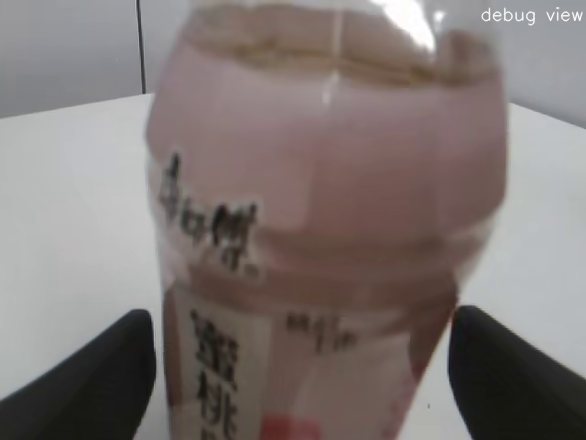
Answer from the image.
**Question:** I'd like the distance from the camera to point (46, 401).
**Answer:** Roughly 3.0 inches

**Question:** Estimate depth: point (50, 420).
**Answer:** Roughly 2.8 inches

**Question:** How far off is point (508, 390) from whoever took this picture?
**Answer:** Roughly 3.6 inches

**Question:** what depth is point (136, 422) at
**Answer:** Roughly 4.2 inches

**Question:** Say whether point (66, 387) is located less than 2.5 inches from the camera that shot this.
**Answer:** No

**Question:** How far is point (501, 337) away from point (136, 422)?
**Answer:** Roughly 3.3 inches

